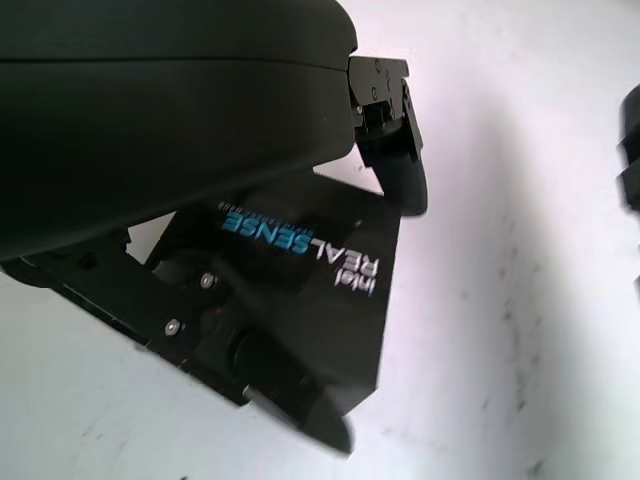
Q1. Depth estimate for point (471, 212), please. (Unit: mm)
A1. 253 mm

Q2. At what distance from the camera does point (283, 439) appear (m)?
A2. 0.166 m

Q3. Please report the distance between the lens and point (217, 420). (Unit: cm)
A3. 16.3 cm

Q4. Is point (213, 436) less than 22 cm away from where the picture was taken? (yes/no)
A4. Yes

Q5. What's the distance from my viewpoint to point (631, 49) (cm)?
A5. 39.3 cm

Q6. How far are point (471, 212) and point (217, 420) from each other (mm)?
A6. 192 mm

